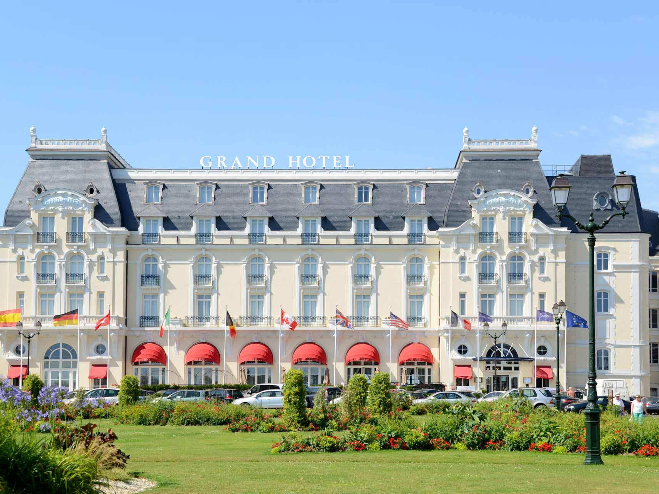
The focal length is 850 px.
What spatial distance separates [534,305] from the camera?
6495 centimetres

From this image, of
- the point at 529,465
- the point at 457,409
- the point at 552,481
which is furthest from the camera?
the point at 457,409

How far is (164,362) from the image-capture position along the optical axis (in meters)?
65.6

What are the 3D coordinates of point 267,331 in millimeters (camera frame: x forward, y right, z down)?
(66412, -4849, 6589)

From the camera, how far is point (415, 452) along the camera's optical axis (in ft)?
85.4

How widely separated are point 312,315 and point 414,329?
8130mm

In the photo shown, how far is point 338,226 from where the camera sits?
222 ft

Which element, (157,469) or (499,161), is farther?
(499,161)

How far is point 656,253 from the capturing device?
78655 millimetres

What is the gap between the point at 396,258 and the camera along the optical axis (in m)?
67.0

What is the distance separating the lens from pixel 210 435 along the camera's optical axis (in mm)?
33066

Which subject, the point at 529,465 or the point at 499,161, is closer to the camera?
the point at 529,465

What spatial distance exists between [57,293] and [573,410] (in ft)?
142

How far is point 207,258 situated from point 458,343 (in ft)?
68.2

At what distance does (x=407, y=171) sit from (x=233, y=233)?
14972 millimetres

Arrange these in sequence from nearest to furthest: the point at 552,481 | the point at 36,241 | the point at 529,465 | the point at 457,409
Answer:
the point at 552,481 → the point at 529,465 → the point at 457,409 → the point at 36,241

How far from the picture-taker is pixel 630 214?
220 ft

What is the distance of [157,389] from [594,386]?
138 feet

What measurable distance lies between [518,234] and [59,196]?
35.7m

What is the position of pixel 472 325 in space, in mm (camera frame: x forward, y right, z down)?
(64547, 10874, 5974)

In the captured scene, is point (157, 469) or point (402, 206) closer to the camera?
point (157, 469)

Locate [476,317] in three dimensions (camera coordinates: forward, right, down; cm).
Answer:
(6461, 1121, 536)

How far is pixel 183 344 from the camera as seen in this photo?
66.4 m
